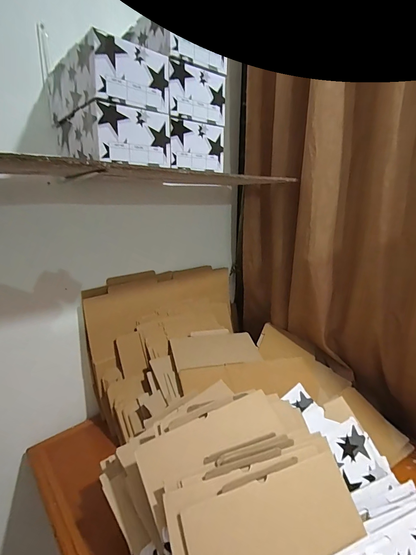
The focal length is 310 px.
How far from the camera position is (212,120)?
2.219ft

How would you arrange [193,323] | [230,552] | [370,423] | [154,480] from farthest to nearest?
1. [193,323]
2. [370,423]
3. [154,480]
4. [230,552]

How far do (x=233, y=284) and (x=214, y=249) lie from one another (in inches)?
7.31

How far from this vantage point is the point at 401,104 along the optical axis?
675 mm

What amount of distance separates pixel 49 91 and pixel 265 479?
872 mm

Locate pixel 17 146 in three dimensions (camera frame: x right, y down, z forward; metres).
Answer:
(-0.423, -0.292, 0.697)

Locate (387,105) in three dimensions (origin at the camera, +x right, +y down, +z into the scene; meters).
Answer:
(0.400, -0.384, 0.699)

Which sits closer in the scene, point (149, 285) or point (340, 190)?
point (340, 190)

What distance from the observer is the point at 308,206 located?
0.85m

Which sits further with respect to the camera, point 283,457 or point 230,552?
point 283,457

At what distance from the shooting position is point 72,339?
0.88 m

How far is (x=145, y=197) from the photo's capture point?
90.4cm

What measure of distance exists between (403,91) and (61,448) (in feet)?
3.85

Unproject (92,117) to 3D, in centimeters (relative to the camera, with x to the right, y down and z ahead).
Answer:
(-19.6, -27.2, 53.3)

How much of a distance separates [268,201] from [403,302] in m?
0.49

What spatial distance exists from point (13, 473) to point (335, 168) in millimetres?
1253

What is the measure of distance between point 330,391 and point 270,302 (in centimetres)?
32.6

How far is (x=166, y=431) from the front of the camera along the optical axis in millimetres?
580

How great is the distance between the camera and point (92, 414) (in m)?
0.94

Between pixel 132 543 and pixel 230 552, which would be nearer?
pixel 230 552

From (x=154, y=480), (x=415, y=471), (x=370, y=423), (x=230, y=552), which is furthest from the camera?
(x=370, y=423)

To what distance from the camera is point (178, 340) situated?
3.195 ft

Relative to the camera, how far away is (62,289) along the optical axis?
2.716ft
